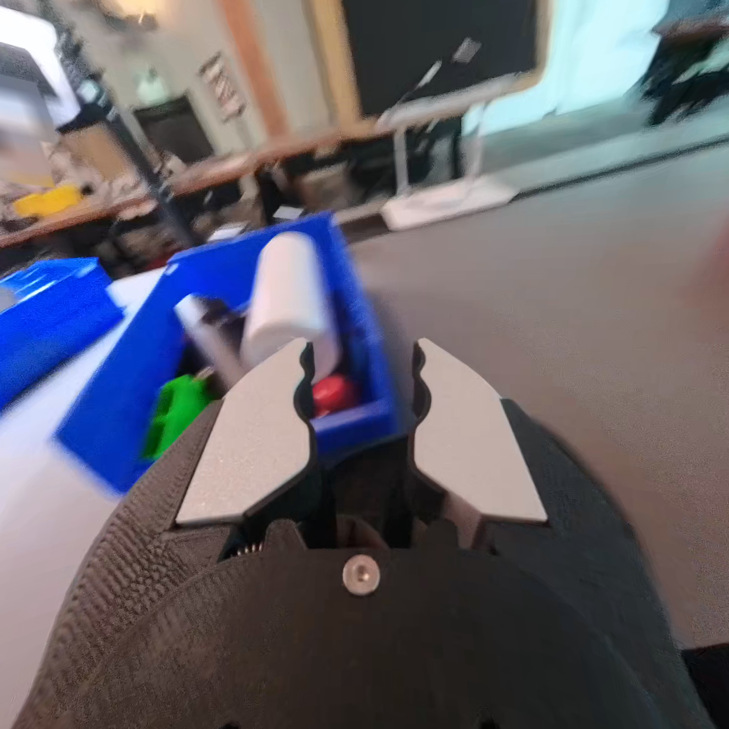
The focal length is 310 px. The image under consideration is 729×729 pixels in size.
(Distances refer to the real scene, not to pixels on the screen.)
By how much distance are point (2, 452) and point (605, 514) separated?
0.563 m

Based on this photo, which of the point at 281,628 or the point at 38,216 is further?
the point at 38,216

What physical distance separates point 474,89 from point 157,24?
19.611 ft

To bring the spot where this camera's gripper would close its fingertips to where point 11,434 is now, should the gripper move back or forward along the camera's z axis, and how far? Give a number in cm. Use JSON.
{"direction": "forward", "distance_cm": 23.8}

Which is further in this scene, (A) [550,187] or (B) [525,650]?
(A) [550,187]

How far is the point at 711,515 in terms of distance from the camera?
17.5cm

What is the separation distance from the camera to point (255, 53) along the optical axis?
198.6 cm

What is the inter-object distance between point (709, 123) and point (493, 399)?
3.235 feet

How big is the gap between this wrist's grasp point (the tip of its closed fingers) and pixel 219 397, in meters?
0.177

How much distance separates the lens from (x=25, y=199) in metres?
1.777

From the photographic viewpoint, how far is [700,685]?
0.441ft

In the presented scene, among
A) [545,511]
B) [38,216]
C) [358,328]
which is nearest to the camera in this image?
[545,511]

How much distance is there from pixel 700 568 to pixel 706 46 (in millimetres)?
2847

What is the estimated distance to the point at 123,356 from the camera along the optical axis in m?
0.257

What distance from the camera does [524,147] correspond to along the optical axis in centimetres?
319.7

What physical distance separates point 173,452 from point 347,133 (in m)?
0.580

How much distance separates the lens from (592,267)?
363 millimetres

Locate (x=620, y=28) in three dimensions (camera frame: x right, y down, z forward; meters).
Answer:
(2.994, -3.937, 3.581)

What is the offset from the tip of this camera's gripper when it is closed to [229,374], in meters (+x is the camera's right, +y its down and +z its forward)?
(-0.111, 0.018, 0.111)

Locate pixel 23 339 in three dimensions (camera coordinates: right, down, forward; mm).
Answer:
(-510, -38, 457)

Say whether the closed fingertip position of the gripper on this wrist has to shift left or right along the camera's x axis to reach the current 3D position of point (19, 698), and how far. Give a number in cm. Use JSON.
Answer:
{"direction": "left", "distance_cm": 20.8}

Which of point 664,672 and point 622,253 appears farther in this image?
point 622,253

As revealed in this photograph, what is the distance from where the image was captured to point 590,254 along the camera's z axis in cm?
38.2

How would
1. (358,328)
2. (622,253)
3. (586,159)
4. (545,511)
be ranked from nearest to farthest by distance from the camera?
(545,511), (358,328), (622,253), (586,159)

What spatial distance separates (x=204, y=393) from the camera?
25.7cm

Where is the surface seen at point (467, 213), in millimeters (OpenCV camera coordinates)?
(184, -271, 549)

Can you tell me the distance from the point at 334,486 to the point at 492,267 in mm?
345
